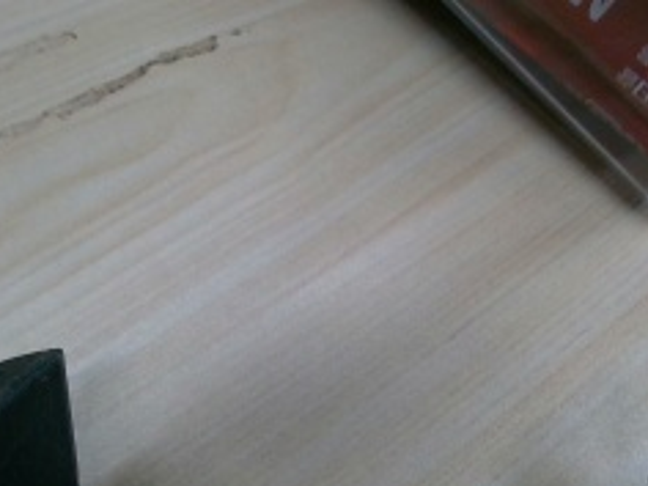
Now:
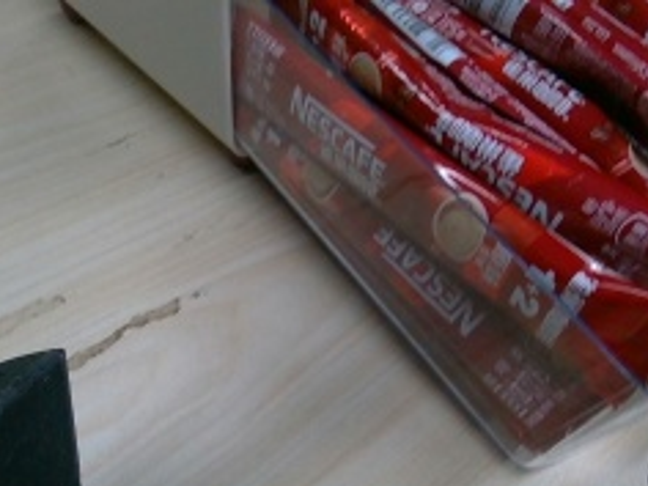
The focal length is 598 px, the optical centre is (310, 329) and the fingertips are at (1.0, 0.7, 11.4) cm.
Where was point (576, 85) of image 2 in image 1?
out of view
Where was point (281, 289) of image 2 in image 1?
[342, 27]
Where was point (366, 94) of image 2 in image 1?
out of view
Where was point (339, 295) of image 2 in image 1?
[414, 33]
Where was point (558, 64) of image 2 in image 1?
out of view
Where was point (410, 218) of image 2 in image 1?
out of view
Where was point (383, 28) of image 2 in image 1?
out of view
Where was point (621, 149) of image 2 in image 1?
out of view
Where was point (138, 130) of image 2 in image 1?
out of view
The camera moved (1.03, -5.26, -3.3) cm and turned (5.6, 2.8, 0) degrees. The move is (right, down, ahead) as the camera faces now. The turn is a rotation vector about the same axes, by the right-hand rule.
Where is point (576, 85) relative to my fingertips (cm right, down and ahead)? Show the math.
In image 1: out of view, so can't triangulate
Depth ≈ 17.1 cm
Right of the camera ≈ 7.7 cm
Down from the camera ≈ -7.1 cm
From the fingertips = (right, down, depth) − fingertips = (7.7, -7.1, 17.1) − (1.0, 0.7, 11.4) = (6.7, -7.8, 5.7) cm
Between the fingers? no
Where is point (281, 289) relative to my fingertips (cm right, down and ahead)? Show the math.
In image 1: (342, 27)
Lens distortion: small
With the camera's turn undone = (342, 27) rotated by (-5.6, -2.8, 0) degrees = (312, 97)
Shift in y = 97 − 289 = -192 px
Pixels from centre = 97 − 329 = -232 px
Depth = (focal length × move down − pixels from centre × move ahead) ÷ shift = (598 × (-5.26) − (-232) × (-3.3)) ÷ (-192) = (-3145.48 − 765.6) ÷ (-192) = -3911.08 ÷ (-192) = 20.4 cm
Right of the camera = (x − centre x) × depth ÷ focal length = (281 − 310) × 20.4 ÷ 598 = -1.0 cm
Down from the camera = (y − centre y) × depth ÷ focal length = (289 − 329) × 20.4 ÷ 598 = -1.4 cm
From the fingertips = (right, down, depth) − fingertips = (-1.0, -1.4, 20.4) − (1.0, 0.7, 11.4) = (-2.0, -2.1, 9.0) cm
Between the fingers? no
